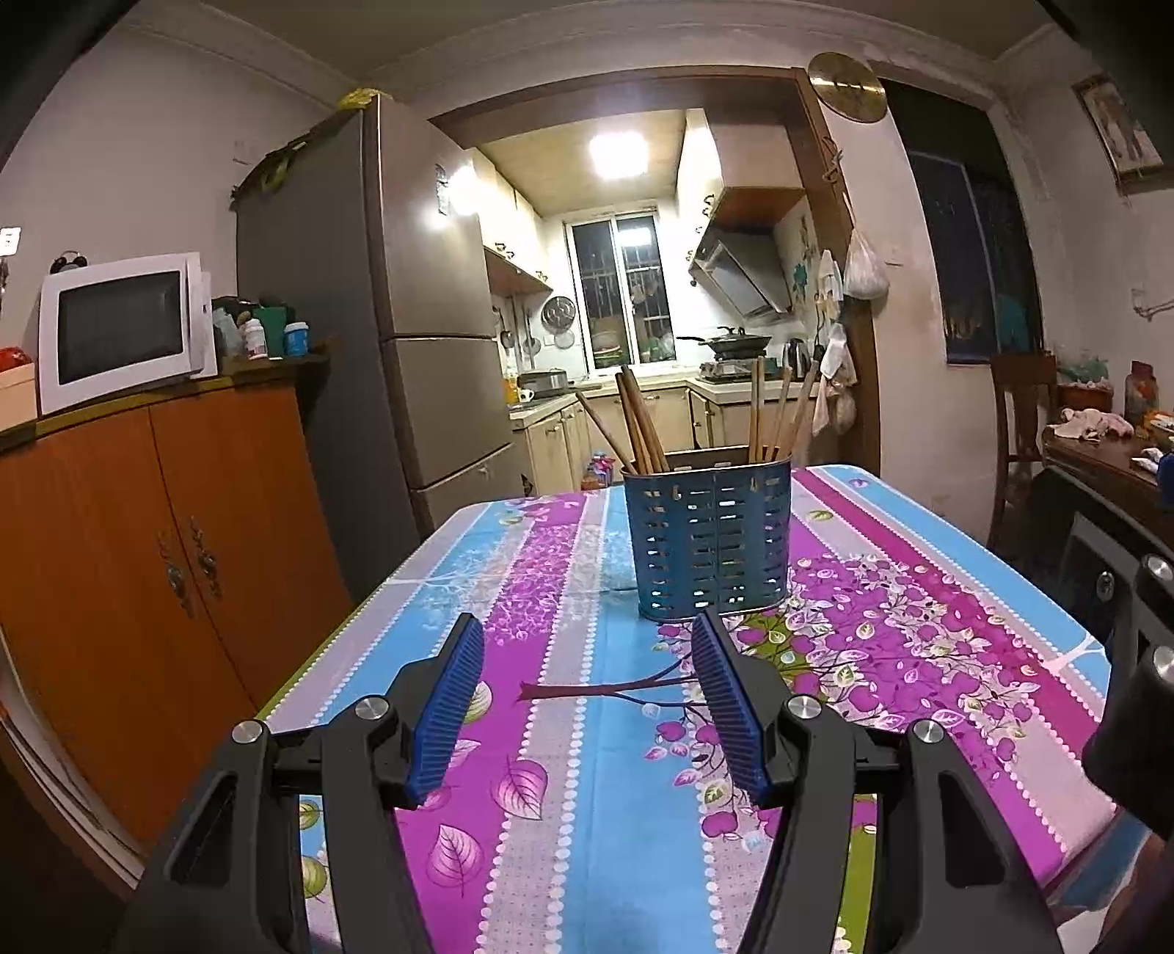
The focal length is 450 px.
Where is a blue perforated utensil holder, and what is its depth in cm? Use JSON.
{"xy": [709, 544], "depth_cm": 38.0}
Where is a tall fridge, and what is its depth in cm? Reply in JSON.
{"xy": [434, 316], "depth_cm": 104.0}
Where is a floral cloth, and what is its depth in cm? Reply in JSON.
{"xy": [588, 808], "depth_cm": 22.6}
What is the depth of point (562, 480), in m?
2.490
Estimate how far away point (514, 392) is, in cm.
312.4
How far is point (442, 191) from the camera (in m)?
1.041
